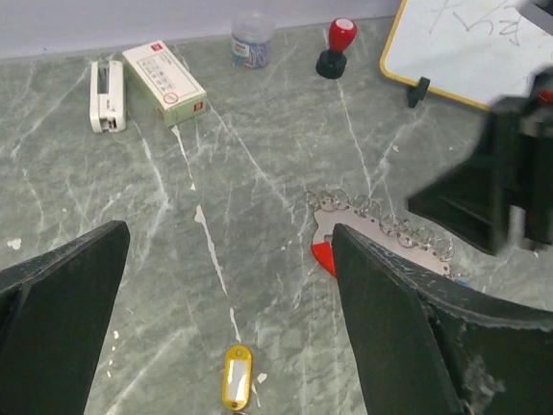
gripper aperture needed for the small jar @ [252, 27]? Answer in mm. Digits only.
52
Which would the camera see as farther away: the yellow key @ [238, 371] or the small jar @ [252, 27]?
small jar
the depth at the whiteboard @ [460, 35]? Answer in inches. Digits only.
19.9
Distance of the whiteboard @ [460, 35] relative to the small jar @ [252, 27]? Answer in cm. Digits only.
28.2
